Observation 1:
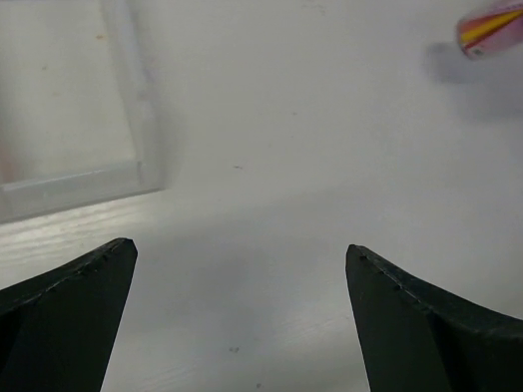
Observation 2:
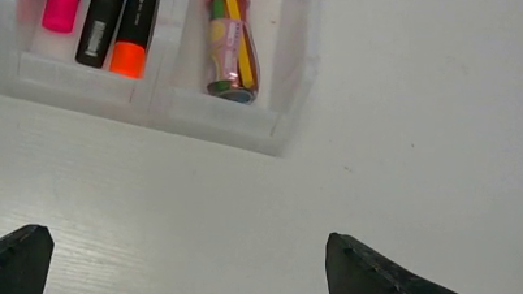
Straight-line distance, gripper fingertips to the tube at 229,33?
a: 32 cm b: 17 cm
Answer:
a
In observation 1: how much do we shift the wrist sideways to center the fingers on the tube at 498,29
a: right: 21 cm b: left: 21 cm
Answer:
a
